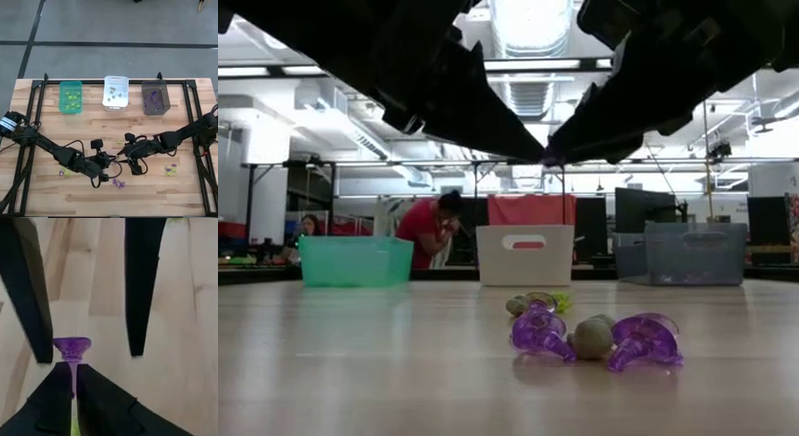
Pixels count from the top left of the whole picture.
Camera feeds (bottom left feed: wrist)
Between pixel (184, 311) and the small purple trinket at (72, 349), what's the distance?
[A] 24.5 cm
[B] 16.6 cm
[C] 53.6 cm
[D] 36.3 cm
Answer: [B]
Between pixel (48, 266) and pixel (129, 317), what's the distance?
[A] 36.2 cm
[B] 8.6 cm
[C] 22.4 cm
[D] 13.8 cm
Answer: [C]
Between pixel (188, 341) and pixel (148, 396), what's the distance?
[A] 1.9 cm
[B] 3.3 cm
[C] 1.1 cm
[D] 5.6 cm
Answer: [D]
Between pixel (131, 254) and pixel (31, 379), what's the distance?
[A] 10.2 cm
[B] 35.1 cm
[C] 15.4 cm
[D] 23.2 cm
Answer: [C]
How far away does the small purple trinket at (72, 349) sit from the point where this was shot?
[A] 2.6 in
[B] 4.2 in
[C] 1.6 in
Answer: [B]
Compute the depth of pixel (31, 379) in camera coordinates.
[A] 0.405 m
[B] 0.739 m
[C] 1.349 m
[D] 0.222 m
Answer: [D]
